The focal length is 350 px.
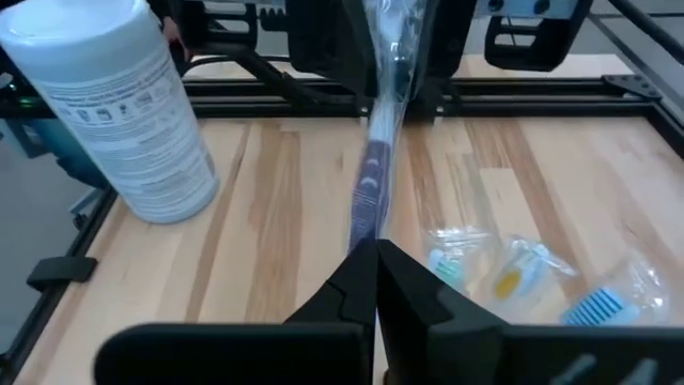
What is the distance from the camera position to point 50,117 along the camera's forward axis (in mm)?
537

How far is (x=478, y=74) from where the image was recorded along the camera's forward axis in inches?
22.42

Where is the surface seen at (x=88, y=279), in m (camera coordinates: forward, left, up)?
(0.355, 0.263, -0.088)

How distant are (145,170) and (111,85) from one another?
9.0cm

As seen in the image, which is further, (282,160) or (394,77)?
(282,160)

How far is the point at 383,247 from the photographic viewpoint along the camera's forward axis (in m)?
0.097

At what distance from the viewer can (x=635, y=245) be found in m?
0.372

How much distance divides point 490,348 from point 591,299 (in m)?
0.147

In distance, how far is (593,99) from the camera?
0.515 m

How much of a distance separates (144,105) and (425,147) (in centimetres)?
33.6

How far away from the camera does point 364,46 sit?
100 mm

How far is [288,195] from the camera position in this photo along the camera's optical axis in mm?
424

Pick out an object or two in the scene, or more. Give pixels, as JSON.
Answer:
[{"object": "handle", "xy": [369, 229]}]

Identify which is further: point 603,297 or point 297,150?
point 297,150

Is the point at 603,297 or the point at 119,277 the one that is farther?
the point at 119,277

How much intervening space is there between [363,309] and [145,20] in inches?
12.31

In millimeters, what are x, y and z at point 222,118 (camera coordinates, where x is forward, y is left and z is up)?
(522, 180, 115)

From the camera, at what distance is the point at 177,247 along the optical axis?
37.8 centimetres
